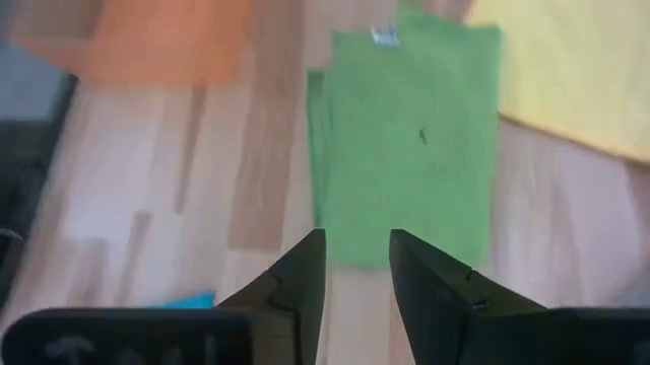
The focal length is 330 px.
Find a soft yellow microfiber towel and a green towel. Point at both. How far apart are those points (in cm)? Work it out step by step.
Soft yellow microfiber towel: at (574, 91), depth ≈ 26.7 cm
Green towel: at (402, 99), depth ≈ 28.7 cm
Offset in the image plane ≈ 13.7 cm
Depth offset = 28.7 - 26.7 = 2.0 cm
Straight-line distance = sqrt(offset in the image plane^2 + depth offset^2) = sqrt(13.7^2 + 2.0^2) = 13.8 cm
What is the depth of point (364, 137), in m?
0.281
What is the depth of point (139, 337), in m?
0.035
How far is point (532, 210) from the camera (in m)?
0.247
